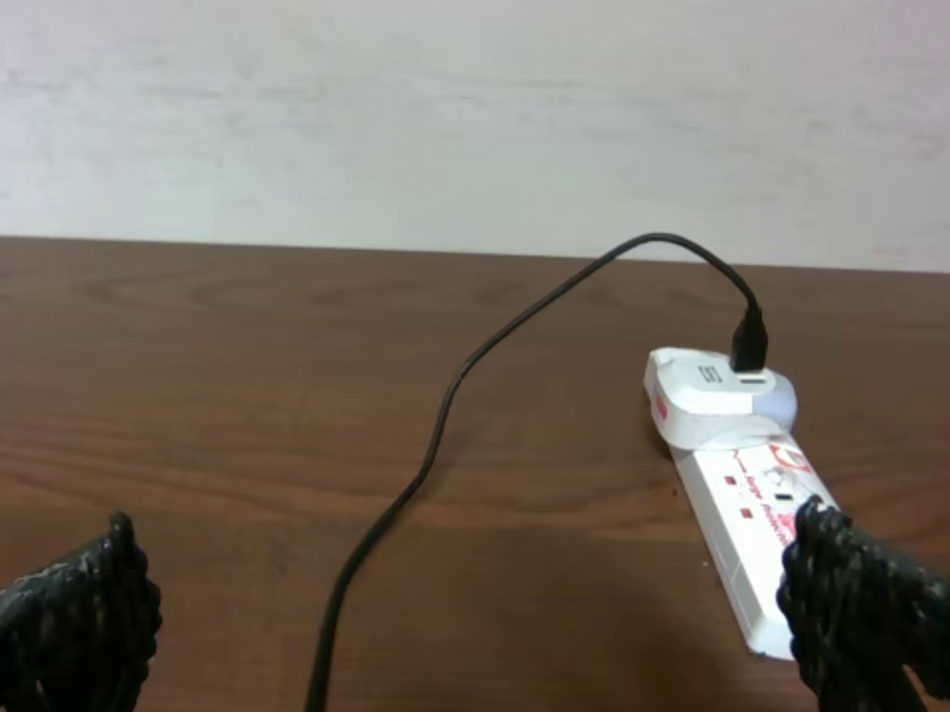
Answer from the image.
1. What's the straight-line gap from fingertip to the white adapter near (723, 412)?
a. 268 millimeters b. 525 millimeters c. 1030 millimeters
a.
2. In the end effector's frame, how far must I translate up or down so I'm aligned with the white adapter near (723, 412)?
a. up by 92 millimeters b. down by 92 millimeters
b.
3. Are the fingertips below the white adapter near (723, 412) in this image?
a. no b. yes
b.
